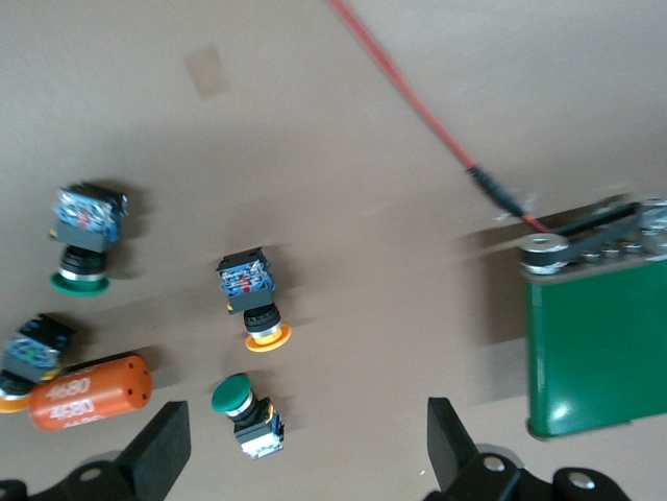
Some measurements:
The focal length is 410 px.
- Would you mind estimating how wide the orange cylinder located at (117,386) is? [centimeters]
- 4.3 centimeters
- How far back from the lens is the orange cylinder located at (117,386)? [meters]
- 0.327 meters
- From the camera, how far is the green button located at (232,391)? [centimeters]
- 35.8 centimeters
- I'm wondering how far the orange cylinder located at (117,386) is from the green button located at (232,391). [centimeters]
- 9.3 centimeters
